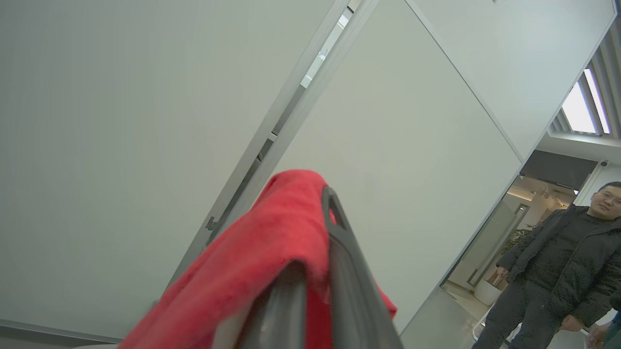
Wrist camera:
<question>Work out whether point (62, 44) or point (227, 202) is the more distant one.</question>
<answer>point (227, 202)</answer>
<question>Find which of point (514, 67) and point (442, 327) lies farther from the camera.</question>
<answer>point (442, 327)</answer>
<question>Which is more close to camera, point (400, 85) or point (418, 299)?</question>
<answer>point (400, 85)</answer>
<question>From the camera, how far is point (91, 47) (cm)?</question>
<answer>41.2</answer>
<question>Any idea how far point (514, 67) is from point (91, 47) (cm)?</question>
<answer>117.6</answer>
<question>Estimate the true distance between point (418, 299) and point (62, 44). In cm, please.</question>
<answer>133.4</answer>
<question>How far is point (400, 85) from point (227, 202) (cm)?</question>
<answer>56.5</answer>
